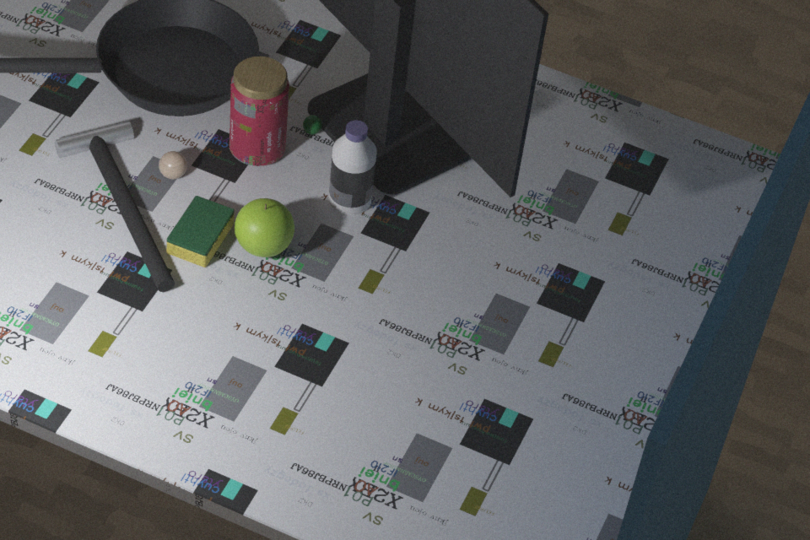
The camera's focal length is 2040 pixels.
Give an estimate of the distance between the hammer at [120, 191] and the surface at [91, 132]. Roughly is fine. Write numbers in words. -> Twelve centimetres
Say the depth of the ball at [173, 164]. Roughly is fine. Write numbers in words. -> Two hundred eighty-eight centimetres
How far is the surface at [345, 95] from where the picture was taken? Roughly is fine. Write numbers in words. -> Three hundred three centimetres
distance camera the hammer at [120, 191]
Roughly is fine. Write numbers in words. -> Two hundred eighty-five centimetres
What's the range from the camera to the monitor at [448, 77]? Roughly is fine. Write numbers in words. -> Two hundred seventy-nine centimetres
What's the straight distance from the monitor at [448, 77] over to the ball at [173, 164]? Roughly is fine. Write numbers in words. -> Forty-one centimetres
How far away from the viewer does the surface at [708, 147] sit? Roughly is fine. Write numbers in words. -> Three hundred four centimetres
